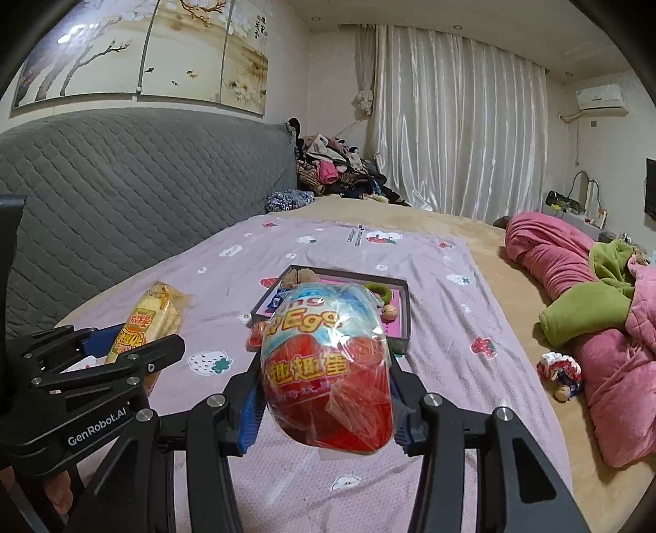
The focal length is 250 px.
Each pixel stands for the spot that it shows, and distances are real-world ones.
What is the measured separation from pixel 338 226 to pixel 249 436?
105.4 cm

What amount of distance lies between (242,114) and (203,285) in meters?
1.478

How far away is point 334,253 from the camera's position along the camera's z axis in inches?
31.51

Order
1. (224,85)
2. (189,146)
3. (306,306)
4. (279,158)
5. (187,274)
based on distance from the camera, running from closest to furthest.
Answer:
(306,306)
(187,274)
(189,146)
(224,85)
(279,158)

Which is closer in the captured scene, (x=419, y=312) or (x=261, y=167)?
(x=419, y=312)

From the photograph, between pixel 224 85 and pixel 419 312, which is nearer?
pixel 419 312

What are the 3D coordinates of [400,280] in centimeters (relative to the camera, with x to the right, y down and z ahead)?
(18.8, -1.5, 61.5)

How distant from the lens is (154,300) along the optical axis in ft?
0.502

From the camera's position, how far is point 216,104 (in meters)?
1.111

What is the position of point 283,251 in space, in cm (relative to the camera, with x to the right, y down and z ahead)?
(-13.5, -11.4, 79.8)

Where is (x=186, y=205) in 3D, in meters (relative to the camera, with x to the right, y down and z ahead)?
(-0.556, -0.326, 0.860)

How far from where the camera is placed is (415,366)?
0.390 m

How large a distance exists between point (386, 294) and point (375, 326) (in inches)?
19.65

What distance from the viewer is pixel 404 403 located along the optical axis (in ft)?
0.240

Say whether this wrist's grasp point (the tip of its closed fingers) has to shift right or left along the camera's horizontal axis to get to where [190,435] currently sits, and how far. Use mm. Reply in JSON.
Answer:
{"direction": "left", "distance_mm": 39}

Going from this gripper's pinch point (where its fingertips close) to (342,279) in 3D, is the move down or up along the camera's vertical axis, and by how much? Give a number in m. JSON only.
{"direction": "up", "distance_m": 0.055}

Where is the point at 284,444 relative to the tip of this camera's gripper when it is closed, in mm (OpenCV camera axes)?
(-51, 156, 132)

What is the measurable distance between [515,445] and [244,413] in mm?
87

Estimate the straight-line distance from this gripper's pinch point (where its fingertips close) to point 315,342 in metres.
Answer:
0.052

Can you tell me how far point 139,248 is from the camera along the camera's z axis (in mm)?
662

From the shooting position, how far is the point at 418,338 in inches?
18.10

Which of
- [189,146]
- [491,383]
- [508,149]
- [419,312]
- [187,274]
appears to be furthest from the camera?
[508,149]

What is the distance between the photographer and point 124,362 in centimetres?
9.4

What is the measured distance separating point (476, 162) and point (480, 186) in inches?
11.35

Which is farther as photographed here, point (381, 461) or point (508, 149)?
point (508, 149)

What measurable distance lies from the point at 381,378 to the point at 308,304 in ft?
0.124

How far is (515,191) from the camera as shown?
220.8cm
